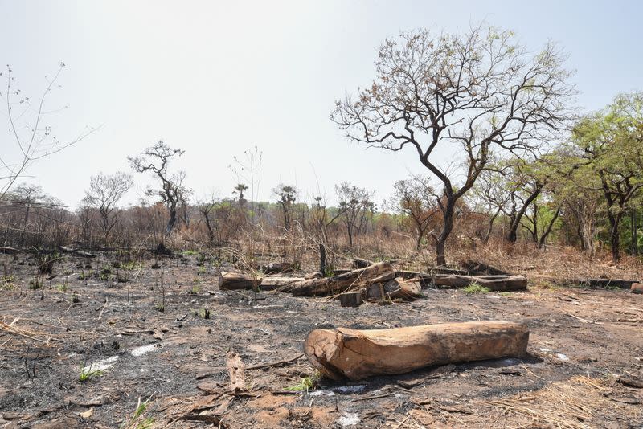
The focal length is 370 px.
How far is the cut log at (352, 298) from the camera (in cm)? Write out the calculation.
Edges: (338, 299), (363, 297)
Physical size ≈ 39.5 cm
Size in pixels = √((363 - 338)² + (299 - 297)²) = 25 px
Depth = focal length × physical size / size in pixels = 370 × 39.5 / 25 = 584.6 cm
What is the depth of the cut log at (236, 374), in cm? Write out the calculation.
Edges: (233, 351), (237, 392)
Physical size ≈ 31.8 cm
Size in pixels = √((237 - 233)² + (392 - 351)²) = 41 px
Depth = focal length × physical size / size in pixels = 370 × 31.8 / 41 = 287.0 cm
